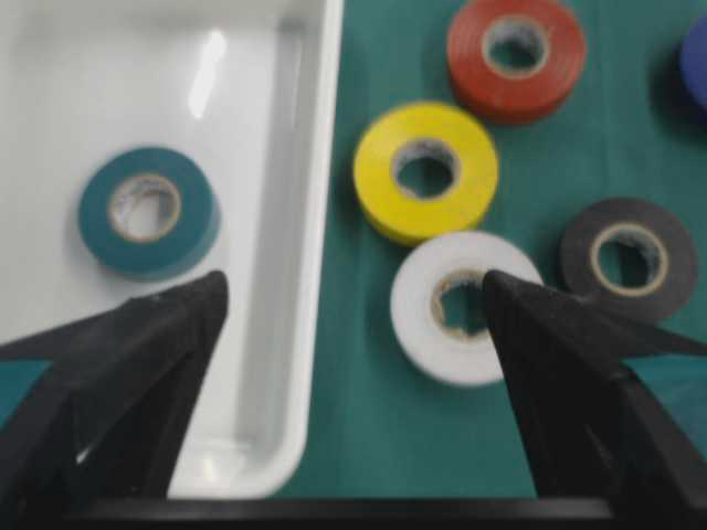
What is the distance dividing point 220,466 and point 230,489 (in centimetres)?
3.6

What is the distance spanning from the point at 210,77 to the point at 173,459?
317 millimetres

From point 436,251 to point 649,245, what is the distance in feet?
0.35

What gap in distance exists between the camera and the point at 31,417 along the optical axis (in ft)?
0.29

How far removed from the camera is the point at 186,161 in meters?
0.37

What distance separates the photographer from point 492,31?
0.39 meters

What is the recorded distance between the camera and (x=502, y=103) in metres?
0.37

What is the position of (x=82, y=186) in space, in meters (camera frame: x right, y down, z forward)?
(-0.147, -0.041, 0.395)

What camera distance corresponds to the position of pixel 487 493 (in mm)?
335

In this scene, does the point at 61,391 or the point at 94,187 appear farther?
the point at 94,187

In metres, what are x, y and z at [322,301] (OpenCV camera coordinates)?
(-0.012, 0.023, 0.369)

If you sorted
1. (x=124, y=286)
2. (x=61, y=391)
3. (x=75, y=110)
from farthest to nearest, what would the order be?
(x=75, y=110) → (x=124, y=286) → (x=61, y=391)

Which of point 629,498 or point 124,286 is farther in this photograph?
point 124,286

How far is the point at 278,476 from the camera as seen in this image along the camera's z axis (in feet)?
1.00

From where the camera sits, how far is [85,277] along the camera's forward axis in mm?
379

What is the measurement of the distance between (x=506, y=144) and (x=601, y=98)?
0.06 metres

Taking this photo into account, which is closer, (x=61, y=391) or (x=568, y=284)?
(x=61, y=391)

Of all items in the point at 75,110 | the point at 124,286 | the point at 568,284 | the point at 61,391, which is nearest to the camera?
the point at 61,391

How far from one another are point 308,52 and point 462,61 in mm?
86

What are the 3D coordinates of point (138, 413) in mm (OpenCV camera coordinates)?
(-39, 29, 134)

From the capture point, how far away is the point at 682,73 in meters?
0.38

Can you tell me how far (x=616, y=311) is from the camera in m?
0.34

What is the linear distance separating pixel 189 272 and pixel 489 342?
6.34 inches
